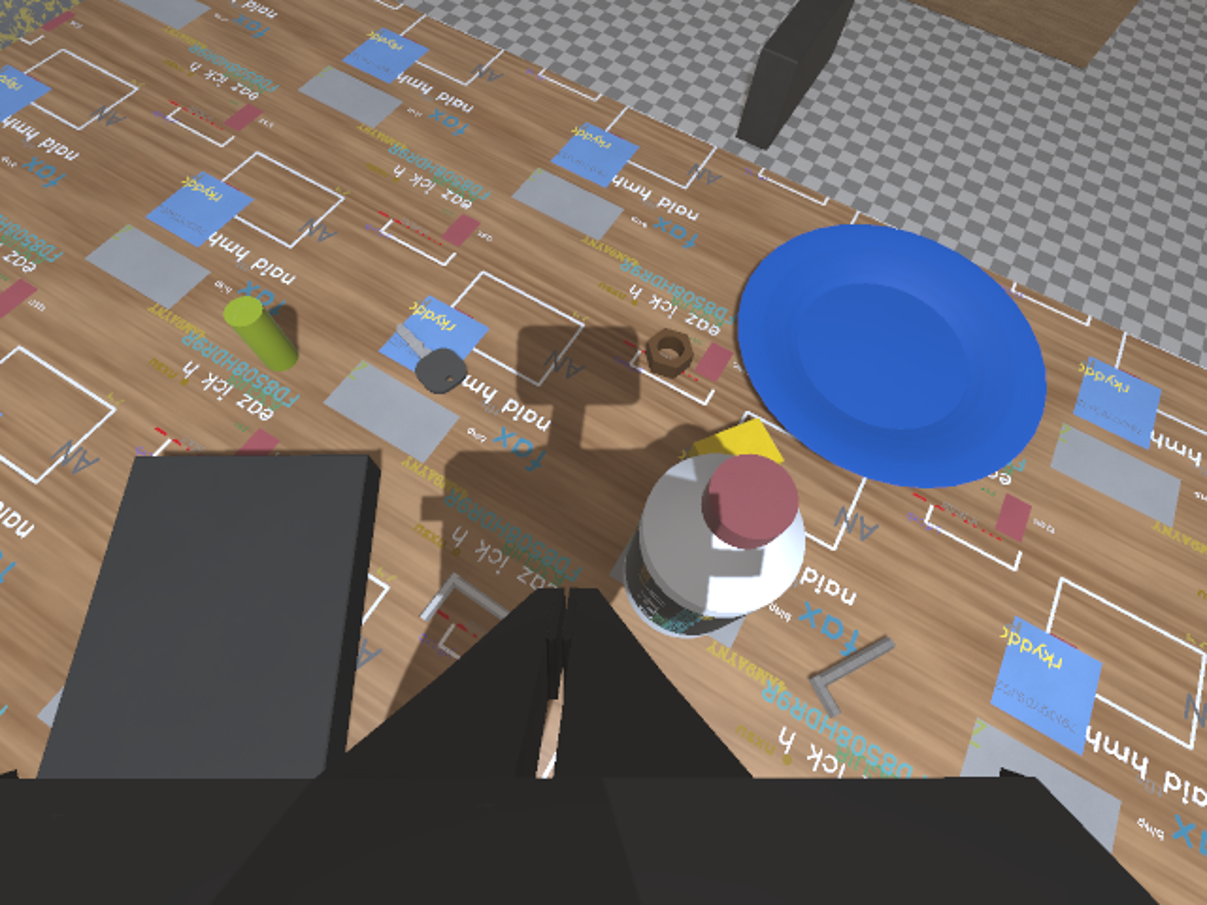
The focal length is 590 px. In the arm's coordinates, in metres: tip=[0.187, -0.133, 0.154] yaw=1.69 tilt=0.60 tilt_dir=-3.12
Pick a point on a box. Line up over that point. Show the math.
Box: pixel (221, 623)
Spot straight below the gripper: (568, 662)
Offset right in the picture ≈ -0.160 m
Offset up in the picture ≈ 0.015 m
Picture right, in the arm's axes = (cos(yaw), sin(yaw)) = (cos(1.69), sin(1.69)) = (-0.119, 0.993)
Picture up, in the arm's axes = (-sin(yaw), cos(yaw)) = (-0.993, -0.119)
Move = offset right * picture right + offset up * picture up = -0.160 * (-0.119, 0.993) + 0.015 * (-0.993, -0.119) = (0.004, -0.161) m
New position = tip + move = (0.187, -0.133) + (0.004, -0.161) = (0.191, -0.294) m
Distance to move = sqrt(0.004^2 + (-0.161)^2) = 0.161 m
Lined up before moving (within 0.02 m)? 0.161 >= 0.02, so no
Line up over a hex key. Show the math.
Hex key: pixel (468, 592)
Spot straight below the gripper: (568, 662)
Offset right in the picture ≈ -0.052 m
Offset up in the picture ≈ 0.033 m
Picture right, in the arm's axes = (cos(yaw), sin(yaw)) = (cos(1.69), sin(1.69)) = (-0.119, 0.993)
Picture up, in the arm's axes = (-sin(yaw), cos(yaw)) = (-0.993, -0.119)
Move = offset right * picture right + offset up * picture up = -0.052 * (-0.119, 0.993) + 0.033 * (-0.993, -0.119) = (-0.027, -0.056) m
New position = tip + move = (0.187, -0.133) + (-0.027, -0.056) = (0.160, -0.189) m
Distance to move = sqrt((-0.027)^2 + (-0.056)^2) = 0.062 m
Lined up before moving (within 0.02 m)? 0.062 >= 0.02, so no
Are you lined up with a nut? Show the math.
Nut: pixel (674, 344)
Spot straight below the gripper: (568, 662)
Offset right in the picture ≈ 0.063 m
Offset up in the picture ≈ 0.187 m
Picture right, in the arm's axes = (cos(yaw), sin(yaw)) = (cos(1.69), sin(1.69)) = (-0.119, 0.993)
Picture up, in the arm's axes = (-sin(yaw), cos(yaw)) = (-0.993, -0.119)
Move = offset right * picture right + offset up * picture up = 0.063 * (-0.119, 0.993) + 0.187 * (-0.993, -0.119) = (-0.193, 0.040) m
New position = tip + move = (0.187, -0.133) + (-0.193, 0.040) = (-0.006, -0.093) m
Distance to move = sqrt((-0.193)^2 + 0.040^2) = 0.197 m
Lined up (within 0.02 m)? 0.197 >= 0.02, so no
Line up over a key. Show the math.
Key: pixel (434, 364)
Spot straight below the gripper: (568, 662)
Offset right in the picture ≈ -0.084 m
Offset up in the picture ≈ 0.170 m
Picture right, in the arm's axes = (cos(yaw), sin(yaw)) = (cos(1.69), sin(1.69)) = (-0.119, 0.993)
Picture up, in the arm's axes = (-sin(yaw), cos(yaw)) = (-0.993, -0.119)
Move = offset right * picture right + offset up * picture up = -0.084 * (-0.119, 0.993) + 0.170 * (-0.993, -0.119) = (-0.159, -0.104) m
New position = tip + move = (0.187, -0.133) + (-0.159, -0.104) = (0.028, -0.237) m
Distance to move = sqrt((-0.159)^2 + (-0.104)^2) = 0.190 m
Lined up before moving (within 0.02 m)? 0.190 >= 0.02, so no
